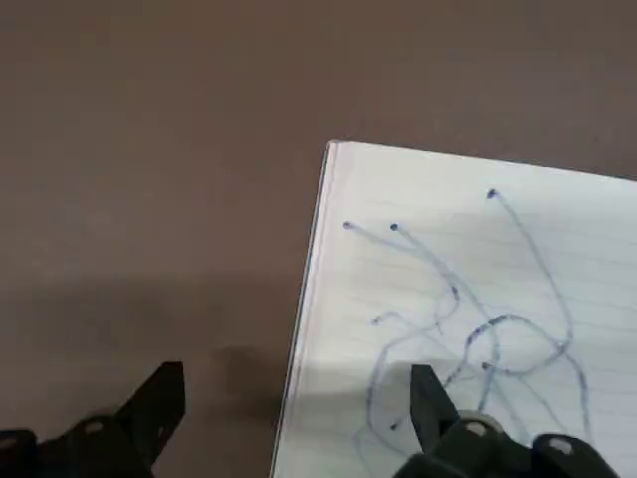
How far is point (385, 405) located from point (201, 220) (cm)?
Just about 10.7 cm.
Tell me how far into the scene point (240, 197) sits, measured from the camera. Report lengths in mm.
The depth is 161 mm.
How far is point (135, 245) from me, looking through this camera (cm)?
The camera is 16.3 cm from point (135, 245).
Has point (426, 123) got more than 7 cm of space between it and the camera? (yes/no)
yes
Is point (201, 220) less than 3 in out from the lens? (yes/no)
no
